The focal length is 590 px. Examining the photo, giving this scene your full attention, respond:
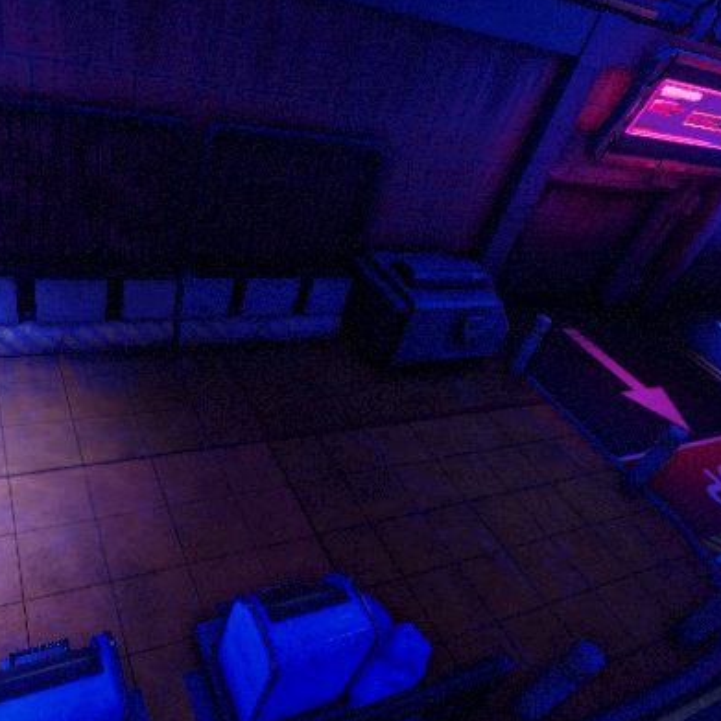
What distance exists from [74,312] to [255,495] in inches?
123

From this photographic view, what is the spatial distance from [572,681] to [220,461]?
3.88 metres

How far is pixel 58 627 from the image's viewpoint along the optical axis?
14.2 feet

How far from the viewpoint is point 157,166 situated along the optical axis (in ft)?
22.5

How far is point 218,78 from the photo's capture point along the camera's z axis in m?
6.63

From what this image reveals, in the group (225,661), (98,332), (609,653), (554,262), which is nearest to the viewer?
(225,661)

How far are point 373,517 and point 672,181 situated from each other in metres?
9.59

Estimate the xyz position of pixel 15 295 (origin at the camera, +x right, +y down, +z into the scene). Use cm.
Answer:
(-389, -73, 628)

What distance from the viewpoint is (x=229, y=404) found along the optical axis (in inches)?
282

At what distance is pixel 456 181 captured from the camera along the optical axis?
9.28 m

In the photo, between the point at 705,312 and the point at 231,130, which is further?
the point at 705,312

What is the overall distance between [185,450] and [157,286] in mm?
2156

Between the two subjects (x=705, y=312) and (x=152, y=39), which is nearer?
(x=152, y=39)

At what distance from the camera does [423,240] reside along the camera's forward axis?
382 inches

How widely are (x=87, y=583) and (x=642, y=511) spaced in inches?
269

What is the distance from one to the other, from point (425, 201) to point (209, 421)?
4.74 metres

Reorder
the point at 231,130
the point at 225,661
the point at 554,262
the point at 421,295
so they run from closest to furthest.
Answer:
the point at 225,661, the point at 231,130, the point at 421,295, the point at 554,262

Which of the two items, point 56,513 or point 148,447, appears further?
point 148,447

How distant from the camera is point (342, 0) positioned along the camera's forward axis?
6.85 meters

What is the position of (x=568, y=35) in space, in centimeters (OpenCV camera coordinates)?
(258, -409, 832)

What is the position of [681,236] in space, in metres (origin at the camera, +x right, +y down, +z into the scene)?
(6.34, -2.41, 13.10)

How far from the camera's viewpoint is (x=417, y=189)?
9.00 m

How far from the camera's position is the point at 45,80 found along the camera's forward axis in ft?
18.9
